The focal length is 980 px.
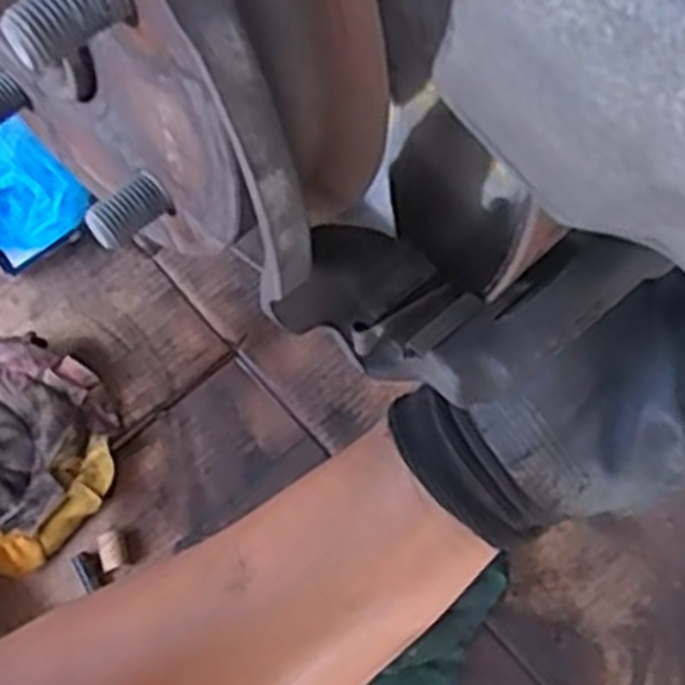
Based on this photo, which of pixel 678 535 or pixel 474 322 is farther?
pixel 678 535

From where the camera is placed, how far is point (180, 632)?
1.070 ft

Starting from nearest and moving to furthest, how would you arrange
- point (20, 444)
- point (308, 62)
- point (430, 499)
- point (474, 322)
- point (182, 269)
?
point (308, 62) < point (474, 322) < point (430, 499) < point (20, 444) < point (182, 269)

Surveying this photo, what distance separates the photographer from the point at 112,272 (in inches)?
26.79

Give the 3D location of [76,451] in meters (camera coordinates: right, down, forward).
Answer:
(-0.170, 0.070, 0.620)

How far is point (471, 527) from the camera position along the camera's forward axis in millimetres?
318

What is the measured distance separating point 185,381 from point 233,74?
0.512 metres

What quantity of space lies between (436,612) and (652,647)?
0.346m

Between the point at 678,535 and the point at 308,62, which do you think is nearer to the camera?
the point at 308,62

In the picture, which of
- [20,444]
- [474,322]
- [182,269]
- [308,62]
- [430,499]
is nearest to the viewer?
[308,62]

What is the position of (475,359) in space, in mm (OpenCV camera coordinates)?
(30, 4, 223)

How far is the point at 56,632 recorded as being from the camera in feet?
1.108

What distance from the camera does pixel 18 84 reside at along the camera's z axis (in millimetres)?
269

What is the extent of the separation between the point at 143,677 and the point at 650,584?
1.349 feet

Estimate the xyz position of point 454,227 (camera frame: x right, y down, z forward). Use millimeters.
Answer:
(27, -27, 236)

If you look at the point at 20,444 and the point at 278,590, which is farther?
the point at 20,444

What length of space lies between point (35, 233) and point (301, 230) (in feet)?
1.646

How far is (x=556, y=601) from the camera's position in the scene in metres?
0.625

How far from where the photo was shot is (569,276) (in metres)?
0.231

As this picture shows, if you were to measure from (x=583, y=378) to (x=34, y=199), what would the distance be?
0.444 metres

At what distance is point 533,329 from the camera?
0.226m

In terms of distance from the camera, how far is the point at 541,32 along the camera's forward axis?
10.7 centimetres

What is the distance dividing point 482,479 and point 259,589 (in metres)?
0.083
